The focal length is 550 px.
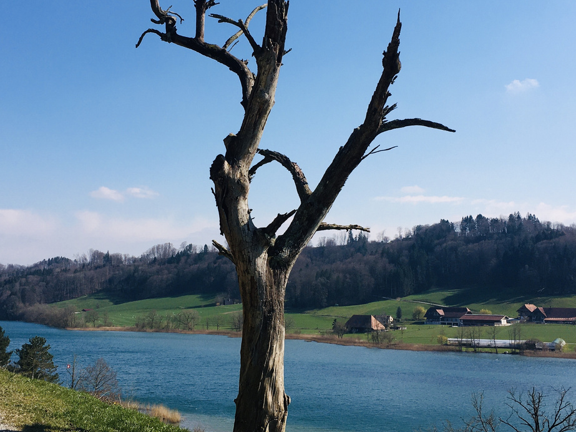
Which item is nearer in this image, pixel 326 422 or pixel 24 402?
pixel 24 402

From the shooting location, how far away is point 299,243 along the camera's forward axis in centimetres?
927

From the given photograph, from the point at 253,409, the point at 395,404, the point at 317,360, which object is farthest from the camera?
the point at 317,360

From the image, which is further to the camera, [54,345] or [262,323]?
[54,345]

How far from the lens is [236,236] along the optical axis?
8.76m

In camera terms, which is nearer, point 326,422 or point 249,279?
point 249,279

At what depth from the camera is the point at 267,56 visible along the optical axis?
29.3 ft

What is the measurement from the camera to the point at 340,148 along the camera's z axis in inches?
358

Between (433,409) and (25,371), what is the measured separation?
94.1 feet

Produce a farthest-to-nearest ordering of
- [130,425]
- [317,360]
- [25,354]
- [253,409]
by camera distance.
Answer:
1. [317,360]
2. [25,354]
3. [130,425]
4. [253,409]

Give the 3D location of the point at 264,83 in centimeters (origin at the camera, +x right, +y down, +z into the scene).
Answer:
(-39, -222, 900)

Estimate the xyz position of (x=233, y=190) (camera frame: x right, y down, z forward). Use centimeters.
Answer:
(-89, -43, 882)

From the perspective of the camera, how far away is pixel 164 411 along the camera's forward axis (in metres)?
30.8

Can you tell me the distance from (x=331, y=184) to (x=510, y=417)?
36828mm

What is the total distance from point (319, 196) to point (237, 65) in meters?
2.72

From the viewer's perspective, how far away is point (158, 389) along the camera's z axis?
43.5 metres

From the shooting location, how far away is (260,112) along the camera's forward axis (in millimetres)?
9088

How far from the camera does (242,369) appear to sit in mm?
9041

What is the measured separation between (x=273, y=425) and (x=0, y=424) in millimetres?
4891

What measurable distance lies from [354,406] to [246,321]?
118ft

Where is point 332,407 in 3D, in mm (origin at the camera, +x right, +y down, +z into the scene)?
(3210, 14079, 41229)

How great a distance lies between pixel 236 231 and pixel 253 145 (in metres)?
1.53

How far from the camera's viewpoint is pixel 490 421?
23.1 meters
